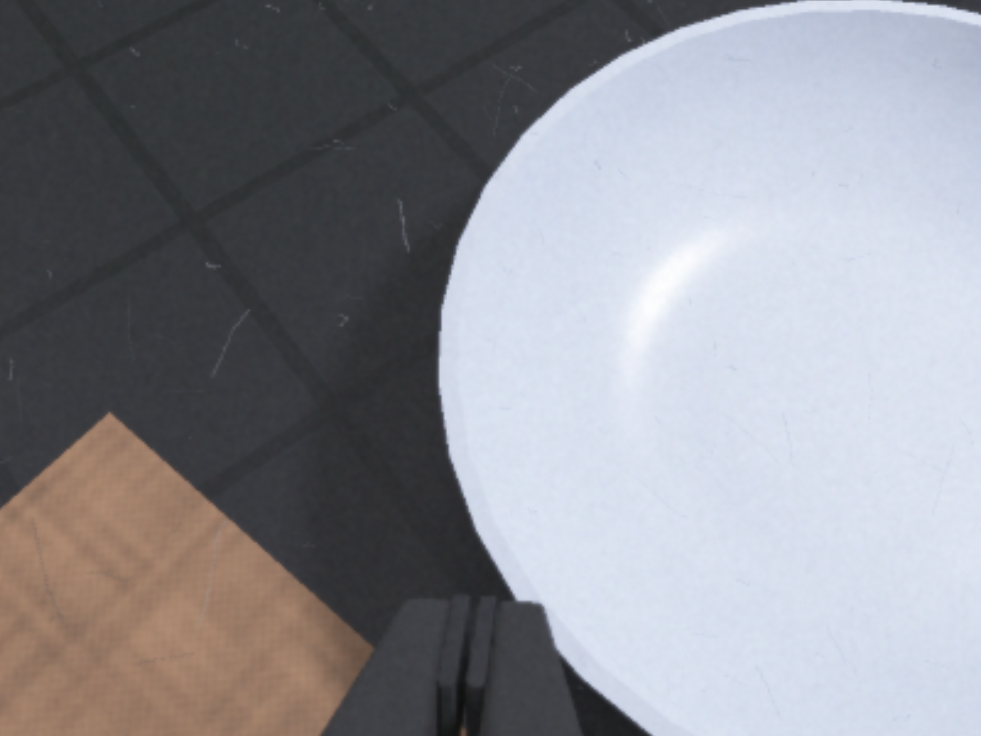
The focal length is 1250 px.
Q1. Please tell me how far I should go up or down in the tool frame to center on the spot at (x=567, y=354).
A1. Nudge it 0.006 m up.

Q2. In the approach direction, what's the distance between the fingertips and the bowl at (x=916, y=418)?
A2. The bowl is 0.083 m ahead.

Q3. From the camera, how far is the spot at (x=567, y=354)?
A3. The depth is 0.226 m.

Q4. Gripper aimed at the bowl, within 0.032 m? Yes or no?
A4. no

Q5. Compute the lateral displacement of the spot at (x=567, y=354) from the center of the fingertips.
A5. Just about 0.010 m right.

